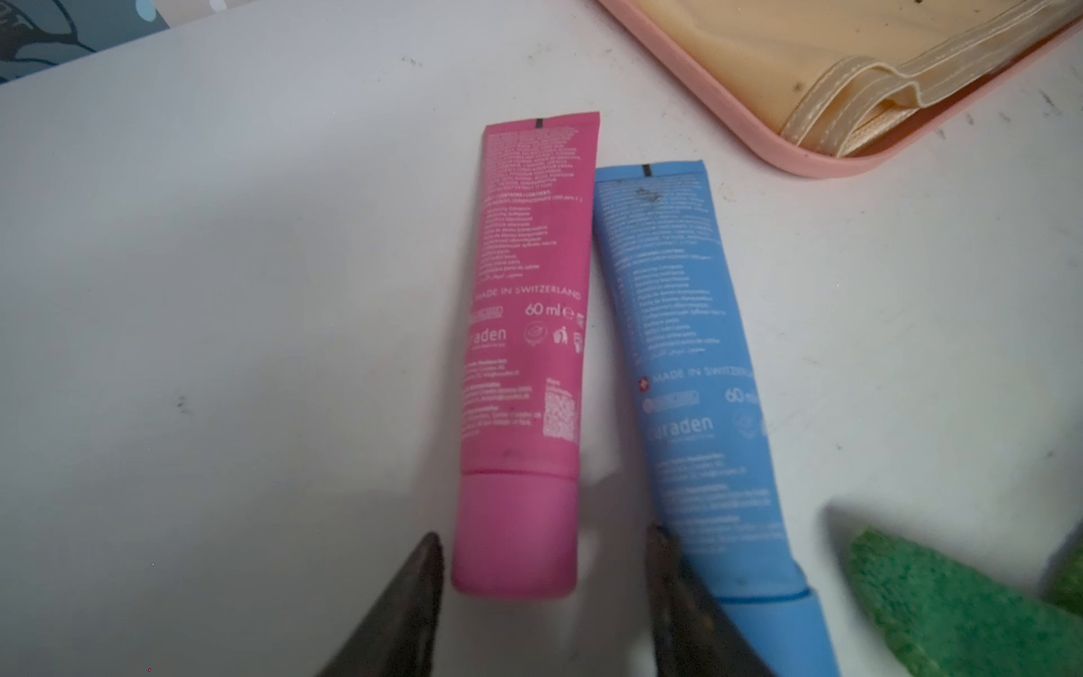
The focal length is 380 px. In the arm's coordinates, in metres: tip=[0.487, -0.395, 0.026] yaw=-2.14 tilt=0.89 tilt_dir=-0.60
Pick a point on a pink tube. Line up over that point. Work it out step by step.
Pink tube: pixel (527, 328)
Where the gripper would land: (540, 547)
Gap right in the picture ≈ -0.004 m
Gap up in the picture ≈ 0.049 m
Picture right, in the arm's axes = (cos(yaw), sin(yaw)) = (cos(-2.14), sin(-2.14)) = (-0.539, -0.842)
Picture up, in the arm's axes = (-sin(yaw), cos(yaw)) = (0.842, -0.539)
Move = gap right * picture right + gap up * picture up = -0.004 * (-0.539, -0.842) + 0.049 * (0.842, -0.539) = (0.043, -0.023) m
New position = tip + move = (0.487, -0.395) + (0.043, -0.023) = (0.530, -0.418) m
Distance to move = sqrt(0.043^2 + (-0.023)^2) = 0.049 m
Lined up already (within 0.02 m)? 0.049 >= 0.02, so no
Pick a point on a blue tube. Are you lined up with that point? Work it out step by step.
Blue tube: pixel (686, 364)
Where the gripper would land: (540, 547)
Gap right in the picture ≈ 0.037 m
Gap up in the picture ≈ 0.040 m
Picture right, in the arm's axes = (cos(yaw), sin(yaw)) = (cos(-2.14), sin(-2.14)) = (-0.539, -0.842)
Picture up, in the arm's axes = (-sin(yaw), cos(yaw)) = (0.842, -0.539)
Move = gap right * picture right + gap up * picture up = 0.037 * (-0.539, -0.842) + 0.040 * (0.842, -0.539) = (0.014, -0.053) m
New position = tip + move = (0.487, -0.395) + (0.014, -0.053) = (0.501, -0.448) m
Distance to move = sqrt(0.014^2 + (-0.053)^2) = 0.055 m
Lined up (within 0.02 m)? 0.055 >= 0.02, so no
